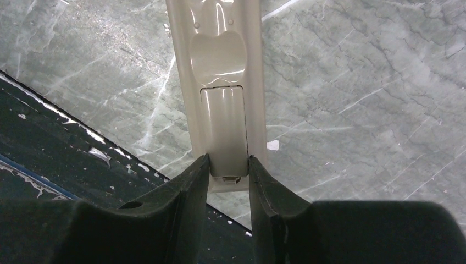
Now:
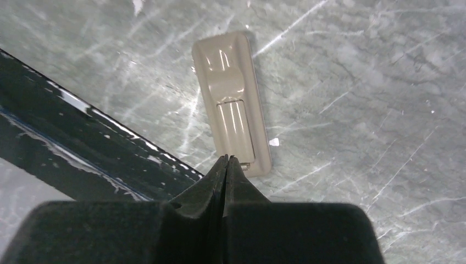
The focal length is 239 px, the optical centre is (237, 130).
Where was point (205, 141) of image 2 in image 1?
[176, 136]
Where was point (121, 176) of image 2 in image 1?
[47, 175]
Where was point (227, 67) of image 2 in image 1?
[223, 31]
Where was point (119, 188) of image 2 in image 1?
[44, 191]
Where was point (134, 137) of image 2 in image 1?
[68, 121]
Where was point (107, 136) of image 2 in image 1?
[23, 116]
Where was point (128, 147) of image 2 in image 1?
[59, 134]
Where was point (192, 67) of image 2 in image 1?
[164, 25]
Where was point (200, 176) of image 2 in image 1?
[166, 181]
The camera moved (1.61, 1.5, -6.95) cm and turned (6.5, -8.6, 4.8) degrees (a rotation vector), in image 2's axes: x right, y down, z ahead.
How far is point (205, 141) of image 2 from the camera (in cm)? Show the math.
Match in image 1: (176, 136)
Lens distortion: small
Without the rotation = (176, 136) rotated by (-6.5, 8.6, -4.8) degrees = (214, 166)
Shift in y = 166 - 141 = 25 px
Pixels from centre = 166 - 130 = 36 px
Depth = (focal length * move down - pixels from centre * move ahead) / shift = (239 * 1.5 - 36 * (-6.95)) / 25 = (358.5 - (-250.2)) / 25 = 608.7 / 25 = 24.3 cm
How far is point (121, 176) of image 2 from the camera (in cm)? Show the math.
Match in image 1: (47, 175)
Lens distortion: small
Without the rotation = (47, 175) rotated by (-6.5, 8.6, -4.8) degrees = (100, 211)
Shift in y = 211 - 176 = 35 px
Pixels from centre = 211 - 130 = 81 px
Depth = (focal length * move down - pixels from centre * move ahead) / shift = (239 * 1.5 - 81 * (-6.95)) / 35 = (358.5 - (-562.95)) / 35 = 921.45 / 35 = 26.3 cm
